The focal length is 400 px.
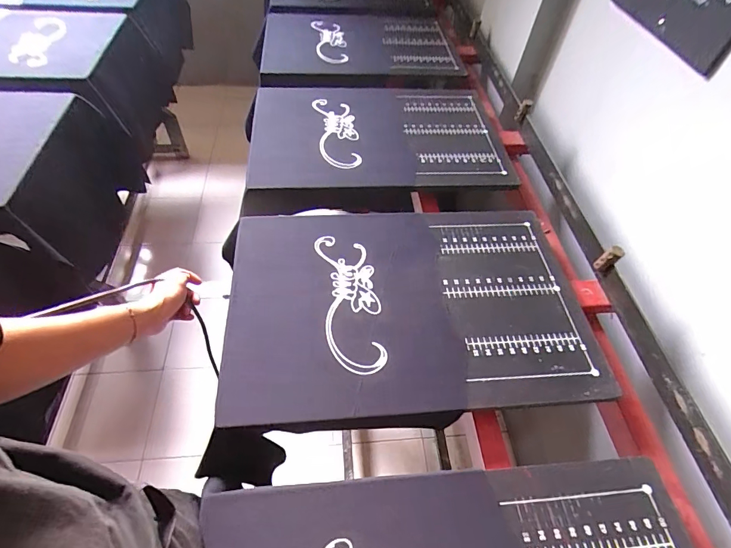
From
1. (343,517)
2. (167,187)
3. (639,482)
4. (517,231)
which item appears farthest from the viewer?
(167,187)

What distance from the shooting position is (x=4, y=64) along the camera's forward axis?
1142mm

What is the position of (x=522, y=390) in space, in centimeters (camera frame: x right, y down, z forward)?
(23.8, 17.6, 59.8)

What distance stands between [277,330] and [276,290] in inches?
2.85

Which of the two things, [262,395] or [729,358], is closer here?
[262,395]

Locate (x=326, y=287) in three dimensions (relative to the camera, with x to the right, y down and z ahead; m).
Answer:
(-0.068, 0.025, 0.693)

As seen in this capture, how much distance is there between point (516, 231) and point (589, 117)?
0.543 metres

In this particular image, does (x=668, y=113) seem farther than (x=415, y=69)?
No

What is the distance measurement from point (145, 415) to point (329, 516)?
1.354 m

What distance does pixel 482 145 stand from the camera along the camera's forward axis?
1.000m

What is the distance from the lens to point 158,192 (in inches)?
85.12

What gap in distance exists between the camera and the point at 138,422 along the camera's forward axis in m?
1.528

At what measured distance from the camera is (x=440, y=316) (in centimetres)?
67.5

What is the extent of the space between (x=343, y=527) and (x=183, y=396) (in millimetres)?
1270

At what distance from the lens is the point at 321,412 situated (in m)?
0.554

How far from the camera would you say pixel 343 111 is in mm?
1034

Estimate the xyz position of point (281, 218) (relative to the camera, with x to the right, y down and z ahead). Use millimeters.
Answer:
(-167, -111, 787)

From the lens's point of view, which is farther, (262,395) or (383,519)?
(262,395)

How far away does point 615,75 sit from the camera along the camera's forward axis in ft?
3.293

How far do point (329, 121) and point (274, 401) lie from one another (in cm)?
75.3

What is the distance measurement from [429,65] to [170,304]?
1.038 metres

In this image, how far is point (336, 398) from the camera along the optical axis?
57.2 centimetres

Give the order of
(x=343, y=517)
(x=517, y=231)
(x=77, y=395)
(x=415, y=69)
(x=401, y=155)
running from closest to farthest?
(x=343, y=517) → (x=517, y=231) → (x=401, y=155) → (x=415, y=69) → (x=77, y=395)
